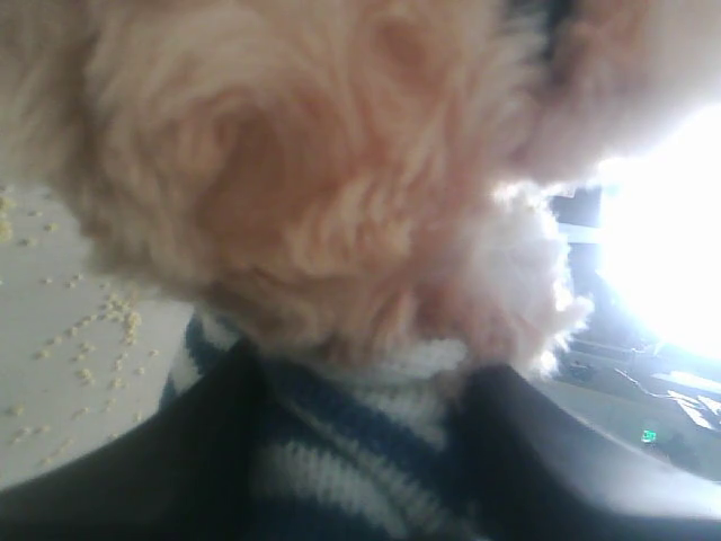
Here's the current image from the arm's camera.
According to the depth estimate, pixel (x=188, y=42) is three inches from the camera.
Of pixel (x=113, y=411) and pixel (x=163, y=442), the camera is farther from pixel (x=113, y=411).
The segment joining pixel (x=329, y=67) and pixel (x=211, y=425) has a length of two inches.
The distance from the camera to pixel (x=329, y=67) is three inches.
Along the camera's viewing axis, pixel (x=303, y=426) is three inches out.
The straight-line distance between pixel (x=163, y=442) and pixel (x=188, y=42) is two inches.
